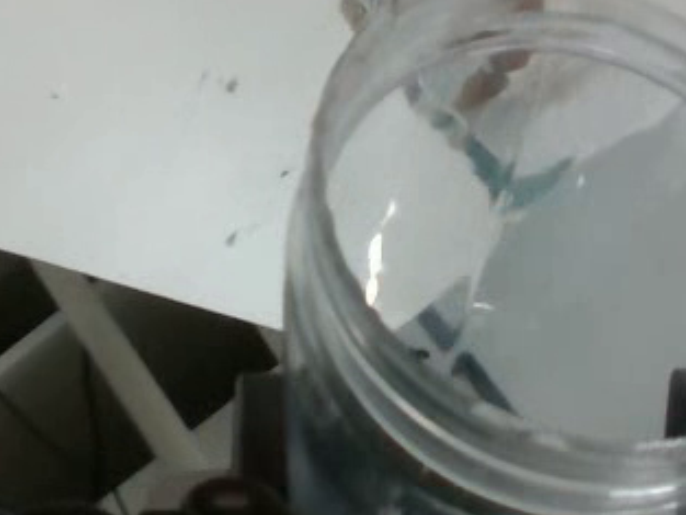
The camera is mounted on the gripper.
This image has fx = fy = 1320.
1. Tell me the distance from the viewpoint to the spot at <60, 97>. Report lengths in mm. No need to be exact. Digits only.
445
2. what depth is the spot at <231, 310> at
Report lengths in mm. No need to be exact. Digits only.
693
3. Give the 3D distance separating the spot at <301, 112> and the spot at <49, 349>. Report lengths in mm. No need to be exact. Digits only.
872
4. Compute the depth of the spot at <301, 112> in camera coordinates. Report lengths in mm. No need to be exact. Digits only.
560
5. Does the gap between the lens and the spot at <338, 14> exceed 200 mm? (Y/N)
Y
